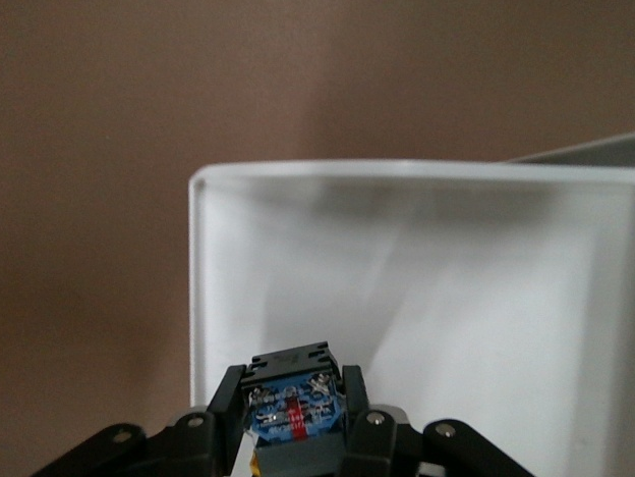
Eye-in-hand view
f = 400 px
quick q: the surface at column 562, row 377 under 10 inches from the cam? (Y/N)

Y.

Tell me which of the button @ column 294, row 408 and the surface at column 598, row 138 is more distant from the lens.

surface at column 598, row 138

What distance separates the surface at column 625, row 250 from the camera, in inches? Just the number.

7.0

does the surface at column 402, row 45 sit further than 8.1 inches away from the lens
(Y/N)

Y.

what's the real distance the button @ column 294, row 408 to the surface at column 402, row 45
Report lengths in inches. Just the number.

11.3

